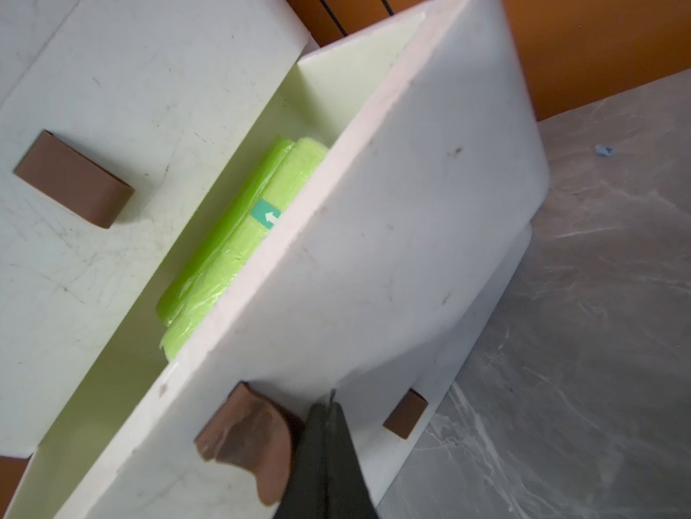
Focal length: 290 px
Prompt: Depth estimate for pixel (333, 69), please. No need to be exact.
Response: 14 cm

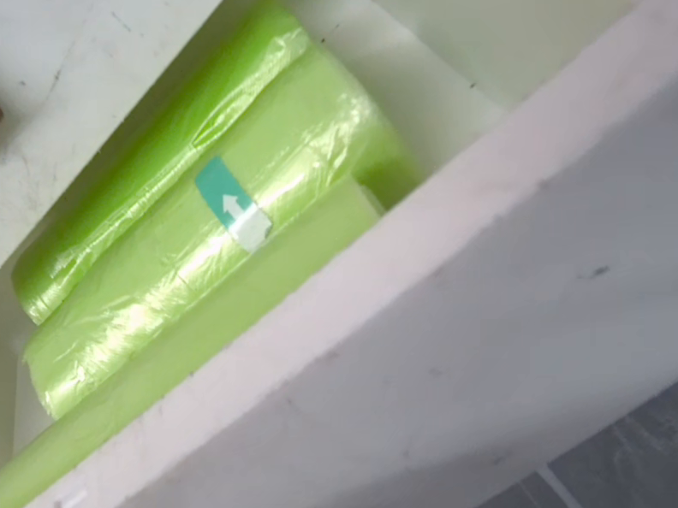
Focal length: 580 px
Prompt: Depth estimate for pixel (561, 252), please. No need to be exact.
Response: 9 cm

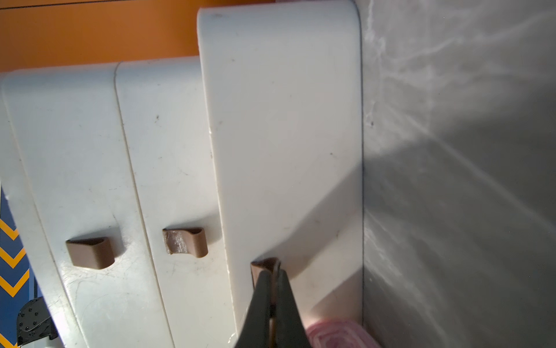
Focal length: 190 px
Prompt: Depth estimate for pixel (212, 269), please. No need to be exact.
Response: 16 cm

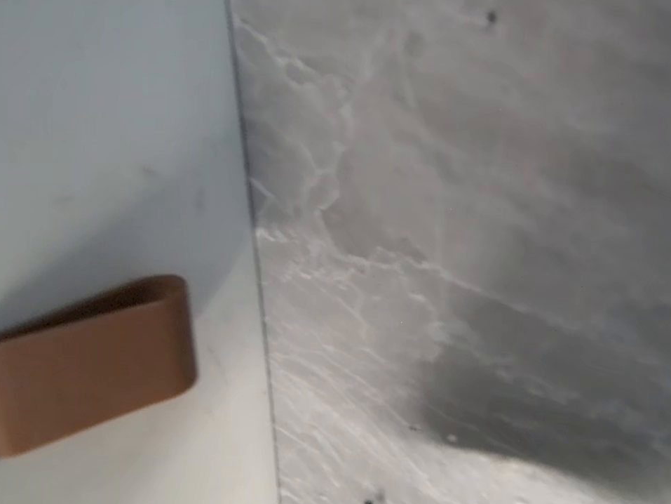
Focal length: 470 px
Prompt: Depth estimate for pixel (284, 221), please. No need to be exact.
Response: 11 cm

